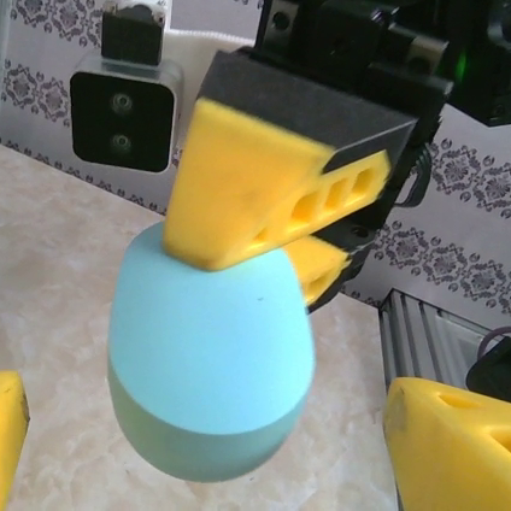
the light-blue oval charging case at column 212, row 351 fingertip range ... 1 centimetre
